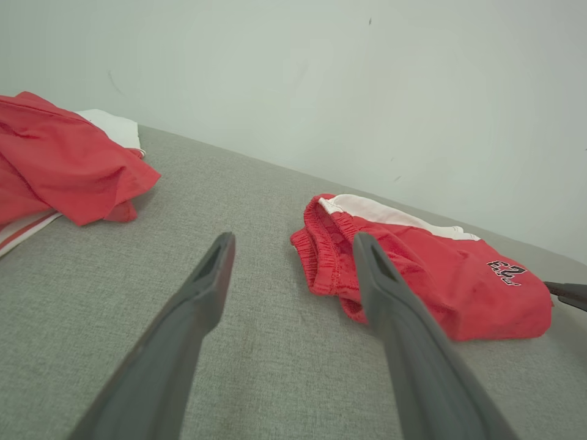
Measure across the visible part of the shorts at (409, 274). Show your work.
True size ≈ 25.5 cm
Edge pixels: (290, 237), (551, 319)
Size in the image = √((551 - 290)² + (319 - 237)²) = 274 px
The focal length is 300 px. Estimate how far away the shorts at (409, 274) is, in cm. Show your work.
Depth = focal length × true size / size in the image = 300 × 25.5 / 274 = 27.9 cm
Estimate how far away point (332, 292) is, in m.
0.219
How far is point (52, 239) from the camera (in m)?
0.213
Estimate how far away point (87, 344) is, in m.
0.168
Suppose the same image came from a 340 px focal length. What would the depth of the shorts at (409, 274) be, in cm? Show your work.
Depth = focal length × true size / size in the image = 340 × 25.5 / 274 = 31.6 cm
